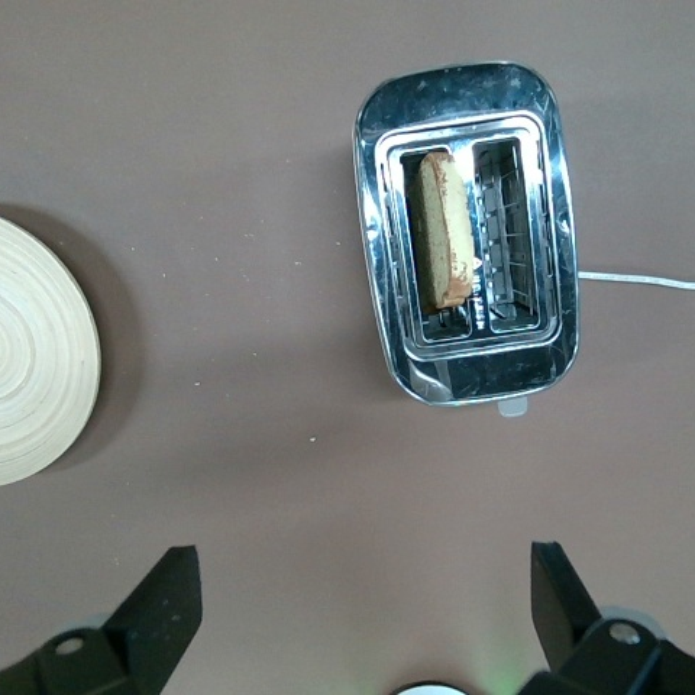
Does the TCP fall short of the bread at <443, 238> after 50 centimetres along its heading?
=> no
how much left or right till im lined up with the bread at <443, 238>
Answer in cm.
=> Something like 4.1 centimetres to the right.
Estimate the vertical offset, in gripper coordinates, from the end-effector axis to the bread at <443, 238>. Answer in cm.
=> The gripper should go 10.9 centimetres up.
